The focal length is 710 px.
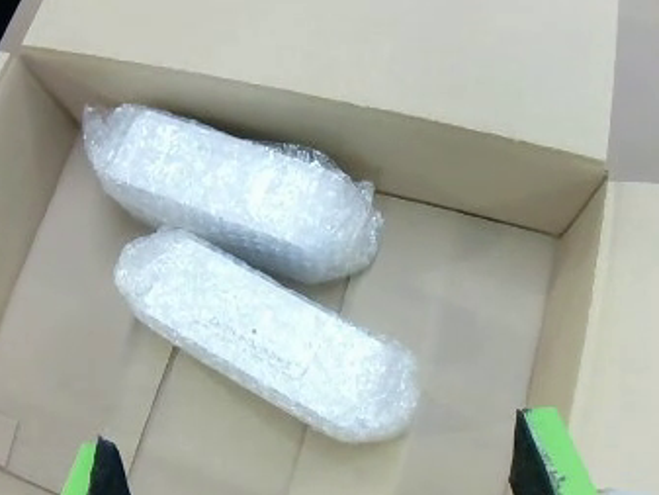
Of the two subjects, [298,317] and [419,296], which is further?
[419,296]

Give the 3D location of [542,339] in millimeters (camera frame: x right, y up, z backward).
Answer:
(131, -56, -419)

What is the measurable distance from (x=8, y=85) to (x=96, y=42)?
0.064 metres

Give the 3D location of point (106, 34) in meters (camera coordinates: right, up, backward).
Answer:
(-0.128, 0.124, -0.384)

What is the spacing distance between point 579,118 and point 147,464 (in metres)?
0.319

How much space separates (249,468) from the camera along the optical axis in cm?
40.6

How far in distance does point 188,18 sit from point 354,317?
204 mm

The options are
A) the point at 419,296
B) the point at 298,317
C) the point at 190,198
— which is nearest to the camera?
the point at 298,317

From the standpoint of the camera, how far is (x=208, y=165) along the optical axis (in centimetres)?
38.6

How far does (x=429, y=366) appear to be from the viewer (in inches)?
16.59

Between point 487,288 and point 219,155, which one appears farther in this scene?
point 487,288

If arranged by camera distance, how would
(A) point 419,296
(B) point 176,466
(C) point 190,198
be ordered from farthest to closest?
(A) point 419,296
(B) point 176,466
(C) point 190,198

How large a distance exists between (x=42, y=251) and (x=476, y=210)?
0.952 ft

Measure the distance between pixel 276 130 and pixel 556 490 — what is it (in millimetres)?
330

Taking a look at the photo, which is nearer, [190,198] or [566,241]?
[190,198]

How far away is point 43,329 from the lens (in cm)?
43.7

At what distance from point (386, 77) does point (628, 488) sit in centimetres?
24.0

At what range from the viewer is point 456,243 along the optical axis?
1.461ft

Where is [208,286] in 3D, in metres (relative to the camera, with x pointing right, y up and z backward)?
(-0.063, -0.021, -0.365)

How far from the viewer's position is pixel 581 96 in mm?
358

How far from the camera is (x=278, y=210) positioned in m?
0.375

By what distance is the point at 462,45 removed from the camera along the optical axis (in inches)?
14.52

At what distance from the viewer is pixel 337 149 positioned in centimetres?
42.0
